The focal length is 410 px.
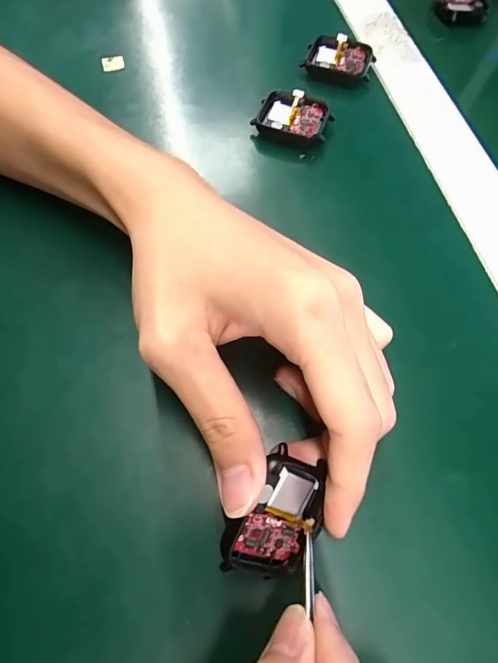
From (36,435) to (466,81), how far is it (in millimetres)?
927

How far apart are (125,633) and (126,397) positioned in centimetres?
9.1

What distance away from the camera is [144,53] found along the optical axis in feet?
0.982

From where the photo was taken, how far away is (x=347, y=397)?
5.61 inches

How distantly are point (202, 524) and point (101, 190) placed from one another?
15.5cm

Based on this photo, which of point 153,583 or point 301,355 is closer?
point 301,355

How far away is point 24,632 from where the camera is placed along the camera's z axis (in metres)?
0.160

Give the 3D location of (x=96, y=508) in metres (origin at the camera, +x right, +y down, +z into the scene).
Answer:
(-0.066, 0.077, 0.179)

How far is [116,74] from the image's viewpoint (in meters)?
0.288

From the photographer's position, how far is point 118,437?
0.613ft

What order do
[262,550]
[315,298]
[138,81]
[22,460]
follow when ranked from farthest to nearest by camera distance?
[138,81] → [22,460] → [262,550] → [315,298]

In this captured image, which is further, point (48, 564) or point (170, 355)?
point (48, 564)

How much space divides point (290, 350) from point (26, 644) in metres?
0.151

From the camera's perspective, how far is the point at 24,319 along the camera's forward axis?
0.212 m

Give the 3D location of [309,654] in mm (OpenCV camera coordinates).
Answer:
(19, 101, 132)

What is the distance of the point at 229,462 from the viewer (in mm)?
147

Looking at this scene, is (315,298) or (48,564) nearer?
(315,298)

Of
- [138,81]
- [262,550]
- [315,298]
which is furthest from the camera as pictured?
[138,81]

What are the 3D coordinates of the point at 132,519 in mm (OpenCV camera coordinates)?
(-51, 82, 180)

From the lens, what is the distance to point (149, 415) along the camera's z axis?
0.619 ft

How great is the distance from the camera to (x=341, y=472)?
14.9 cm

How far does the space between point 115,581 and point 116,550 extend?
0.036 feet
